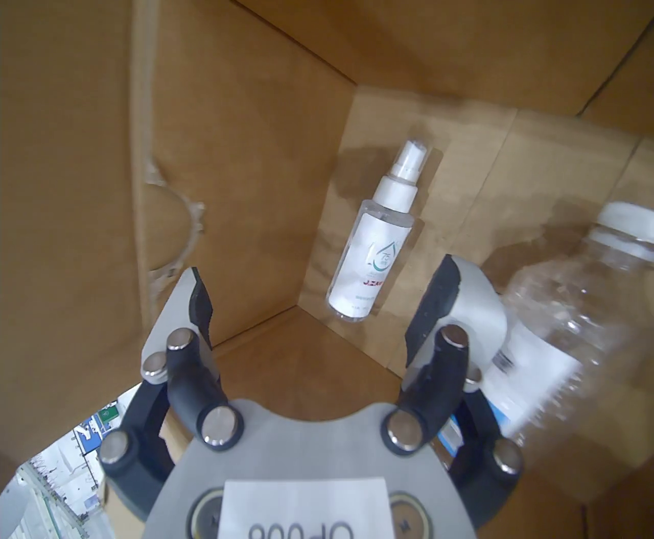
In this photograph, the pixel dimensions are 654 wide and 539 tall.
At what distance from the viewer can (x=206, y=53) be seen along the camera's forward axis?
10.3 centimetres

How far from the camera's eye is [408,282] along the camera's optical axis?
189 millimetres

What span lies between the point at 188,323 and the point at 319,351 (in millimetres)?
160

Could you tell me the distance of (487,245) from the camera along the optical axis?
0.15m

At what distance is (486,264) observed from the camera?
15.6 cm

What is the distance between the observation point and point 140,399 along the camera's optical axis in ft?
0.25

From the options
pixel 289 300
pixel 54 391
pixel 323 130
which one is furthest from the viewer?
pixel 289 300

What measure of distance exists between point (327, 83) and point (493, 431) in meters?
0.20

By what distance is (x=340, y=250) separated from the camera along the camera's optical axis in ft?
0.73

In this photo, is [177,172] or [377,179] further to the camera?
[377,179]

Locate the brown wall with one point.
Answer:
(76,152)

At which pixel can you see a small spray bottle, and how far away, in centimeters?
(376, 246), 16.1 centimeters

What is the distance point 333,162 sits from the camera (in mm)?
204

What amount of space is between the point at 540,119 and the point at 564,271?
3.44 inches

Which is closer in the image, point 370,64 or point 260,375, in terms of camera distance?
point 370,64

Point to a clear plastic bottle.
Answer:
(563, 327)

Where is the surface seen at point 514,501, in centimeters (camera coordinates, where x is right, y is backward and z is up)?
(13.7, -14.7, -17.0)

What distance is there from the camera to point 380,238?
0.16 meters

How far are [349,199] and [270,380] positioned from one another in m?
0.16

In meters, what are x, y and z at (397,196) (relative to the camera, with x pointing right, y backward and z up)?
(0.049, -0.151, 0.038)
